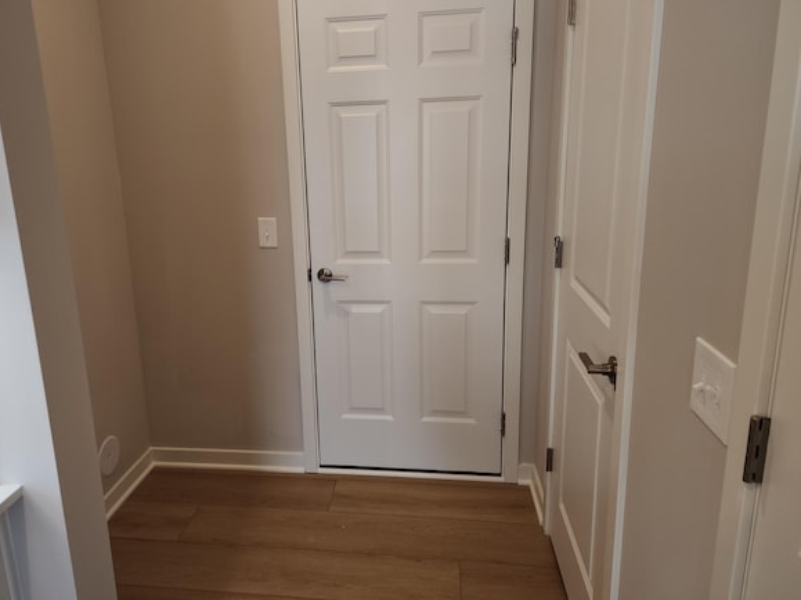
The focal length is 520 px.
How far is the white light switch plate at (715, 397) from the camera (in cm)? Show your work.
Endpoints: (697, 337), (726, 444)
Physical size: about 16.7 cm
Size in pixels = sqrt((726 - 697)^2 + (444 - 337)^2) = 111 px
Distance = focal length * physical size / size in pixels = 520 * 16.7 / 111 = 78.2 cm
